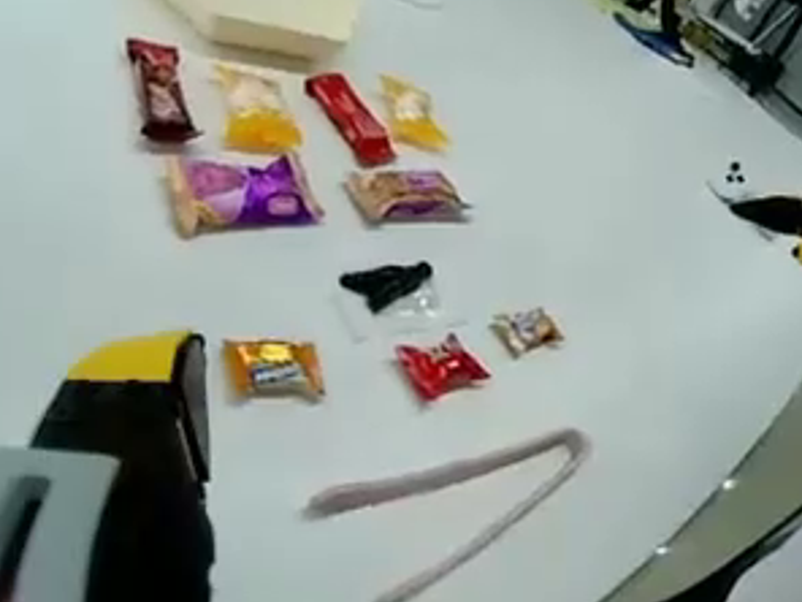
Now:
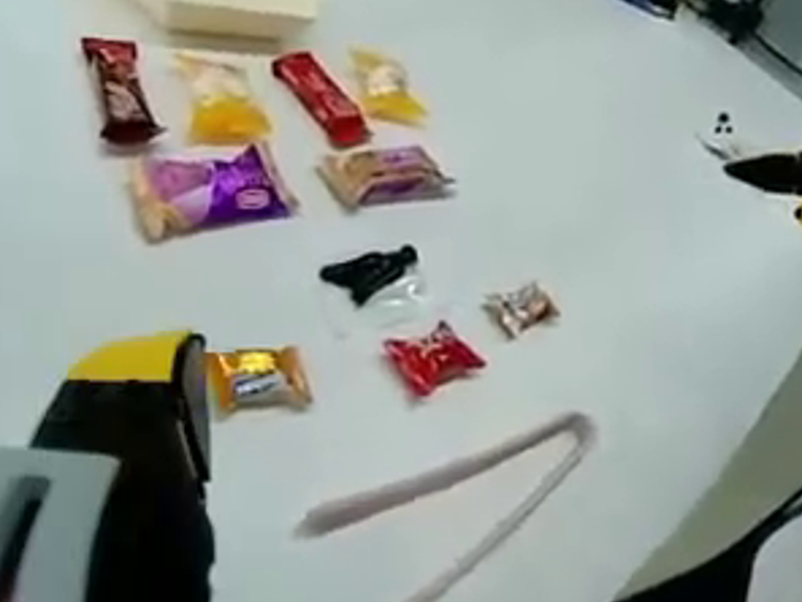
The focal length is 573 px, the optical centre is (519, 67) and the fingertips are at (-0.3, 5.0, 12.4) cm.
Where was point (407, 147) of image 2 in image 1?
[429, 171]
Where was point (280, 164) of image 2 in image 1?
[309, 175]
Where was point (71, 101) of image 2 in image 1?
[111, 99]
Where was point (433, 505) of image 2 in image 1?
[432, 501]
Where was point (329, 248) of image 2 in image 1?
[350, 257]
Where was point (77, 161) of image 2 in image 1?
[114, 156]
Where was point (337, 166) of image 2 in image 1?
[362, 184]
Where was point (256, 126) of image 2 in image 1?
[288, 138]
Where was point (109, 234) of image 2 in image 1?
[143, 227]
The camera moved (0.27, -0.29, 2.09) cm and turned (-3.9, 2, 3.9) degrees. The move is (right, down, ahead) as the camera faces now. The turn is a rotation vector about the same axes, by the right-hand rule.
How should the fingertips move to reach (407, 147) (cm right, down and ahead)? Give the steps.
Same point in image 1: (429, 171)
Lens distortion: small
With the camera's turn undone = (429, 171) rotated by (3.9, -2, -3.9) degrees = (415, 138)
Parallax in y = 138 - 147 = -9 px, too small to triangulate
Estimated depth: about 35.6 cm
Right of the camera: about -7.1 cm
Down from the camera: about 5.1 cm
From the fingertips = (right, down, depth) - fingertips = (-7.1, 5.1, 35.6) - (-0.3, 5.0, 12.4) = (-6.8, 0.1, 23.2) cm
Would closing now pinch that exact spot? no
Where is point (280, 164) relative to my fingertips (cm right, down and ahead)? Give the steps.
Same point in image 1: (309, 175)
Lens distortion: too large to triangulate
Estimated depth: about 30.3 cm
Right of the camera: about -13.6 cm
Down from the camera: about 5.5 cm
From the fingertips = (right, down, depth) - fingertips = (-13.6, 5.5, 30.3) - (-0.3, 5.0, 12.4) = (-13.3, 0.5, 17.9) cm
Would closing now pinch that exact spot? no
